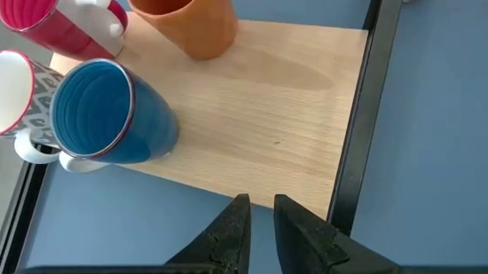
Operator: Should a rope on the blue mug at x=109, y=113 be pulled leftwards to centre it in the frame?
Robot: No
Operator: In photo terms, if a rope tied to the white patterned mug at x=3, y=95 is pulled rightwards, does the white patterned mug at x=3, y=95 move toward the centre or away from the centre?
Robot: Toward the centre
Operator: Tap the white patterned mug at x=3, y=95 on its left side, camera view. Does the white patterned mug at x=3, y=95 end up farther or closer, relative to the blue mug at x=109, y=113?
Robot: Closer
